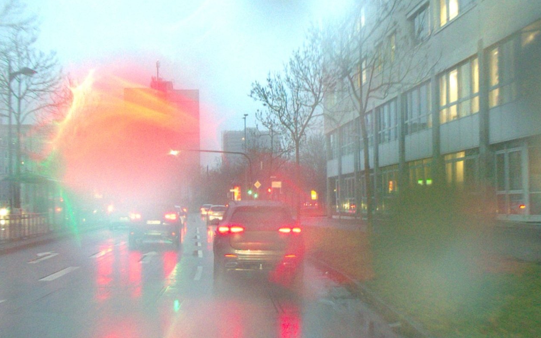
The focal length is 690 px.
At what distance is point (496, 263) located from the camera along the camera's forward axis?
1215 cm

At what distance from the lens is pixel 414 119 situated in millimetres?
35371

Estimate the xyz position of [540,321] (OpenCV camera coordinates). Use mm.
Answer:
(2914, 1568, 7329)

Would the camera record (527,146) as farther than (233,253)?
Yes

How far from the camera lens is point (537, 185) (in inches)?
929

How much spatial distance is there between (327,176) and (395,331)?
5071 mm

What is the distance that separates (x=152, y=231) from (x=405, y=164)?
1679 centimetres

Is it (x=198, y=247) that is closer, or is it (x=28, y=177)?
(x=198, y=247)

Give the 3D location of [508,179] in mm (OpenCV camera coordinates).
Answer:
(8725, 350, 25136)

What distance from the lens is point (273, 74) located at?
104 ft

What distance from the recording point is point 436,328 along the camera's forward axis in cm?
788

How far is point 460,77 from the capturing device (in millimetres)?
29327

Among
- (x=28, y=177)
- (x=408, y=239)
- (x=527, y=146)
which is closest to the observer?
(x=408, y=239)

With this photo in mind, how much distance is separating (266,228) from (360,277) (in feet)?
6.68

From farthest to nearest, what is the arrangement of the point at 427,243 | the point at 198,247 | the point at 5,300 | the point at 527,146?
the point at 527,146, the point at 427,243, the point at 198,247, the point at 5,300

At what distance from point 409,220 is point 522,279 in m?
26.0

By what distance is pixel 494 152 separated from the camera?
26.2 metres

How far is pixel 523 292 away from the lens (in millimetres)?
9176

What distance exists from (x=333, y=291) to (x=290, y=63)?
65.3 ft

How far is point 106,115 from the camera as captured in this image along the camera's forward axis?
4327cm

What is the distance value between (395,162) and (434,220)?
757cm

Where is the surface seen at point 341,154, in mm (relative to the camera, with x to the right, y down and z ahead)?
(5425, -1057, 53063)
